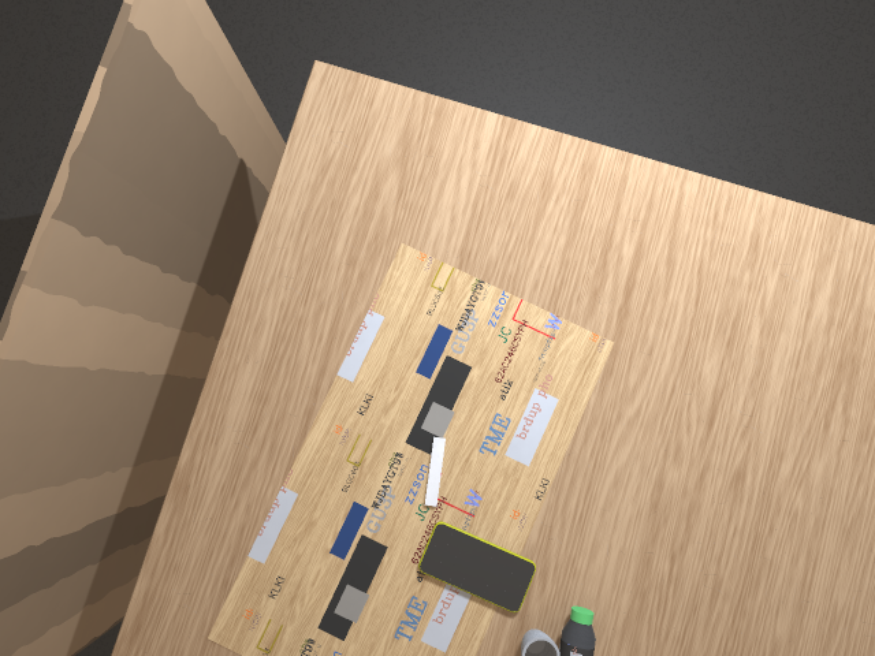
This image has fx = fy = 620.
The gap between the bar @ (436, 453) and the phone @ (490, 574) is 0.02 m.
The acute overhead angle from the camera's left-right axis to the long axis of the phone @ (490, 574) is 23 degrees.
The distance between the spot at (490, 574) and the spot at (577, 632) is 0.13 m.
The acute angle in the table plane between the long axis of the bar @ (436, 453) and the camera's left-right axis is 82 degrees.
